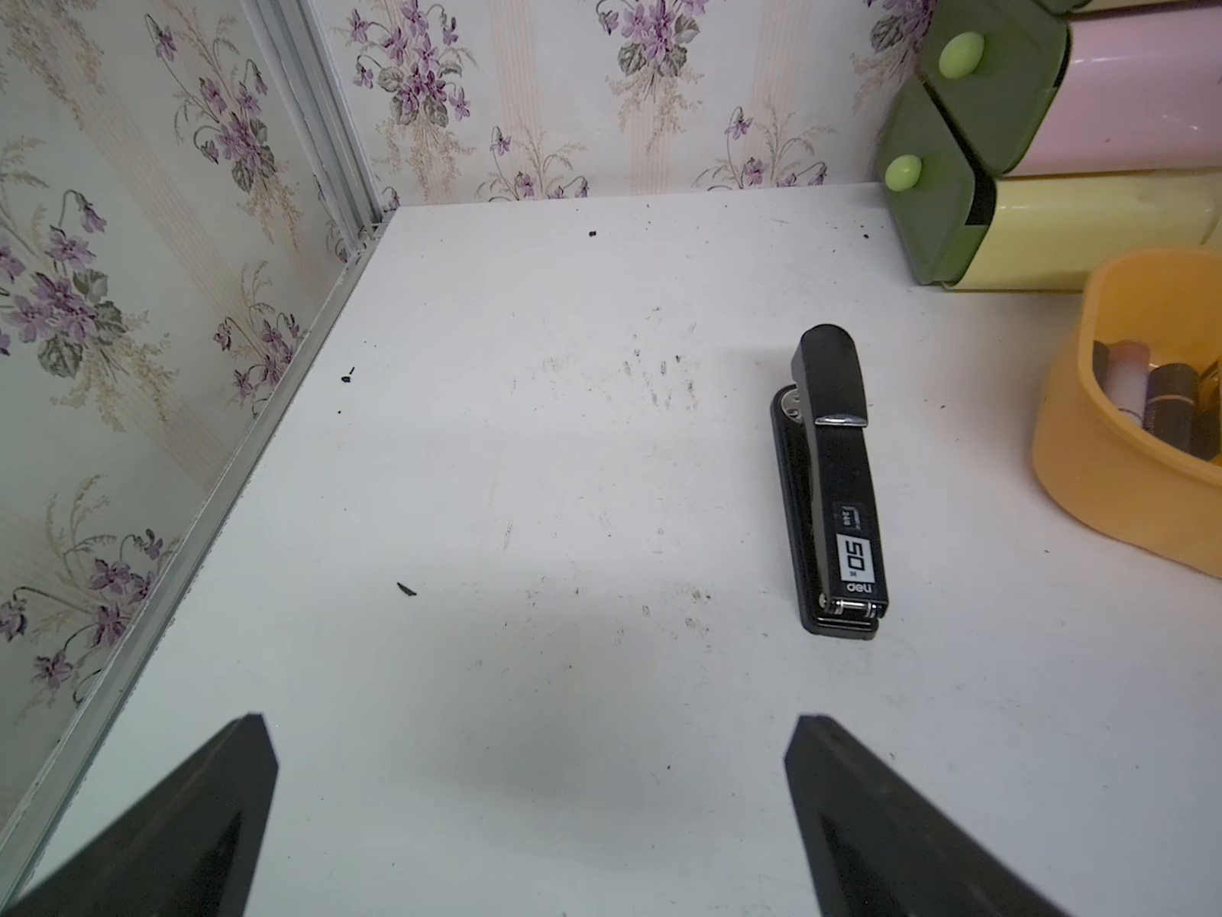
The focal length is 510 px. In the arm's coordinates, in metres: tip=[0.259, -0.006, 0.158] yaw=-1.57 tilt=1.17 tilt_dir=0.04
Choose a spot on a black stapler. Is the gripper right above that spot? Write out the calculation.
Black stapler: pixel (818, 409)
Spot straight below the gripper: (585, 835)
Offset right in the image: about 0.127 m
Offset up in the image: about 0.158 m
Image right, in the arm's axes = (cos(yaw), sin(yaw)) = (cos(-1.57), sin(-1.57)) = (0.001, -1.000)
Image up, in the arm's axes = (-sin(yaw), cos(yaw)) = (1.000, 0.001)
Move = offset right * image right + offset up * image up = 0.127 * (0.001, -1.000) + 0.158 * (1.000, 0.001) = (0.158, -0.127) m
Goal = tip + move = (0.259, -0.006) + (0.158, -0.127) = (0.417, -0.133) m
Length of the move = sqrt(0.158^2 + (-0.127)^2) = 0.203 m
Lined up (within 0.02 m)? 0.203 >= 0.02, so no
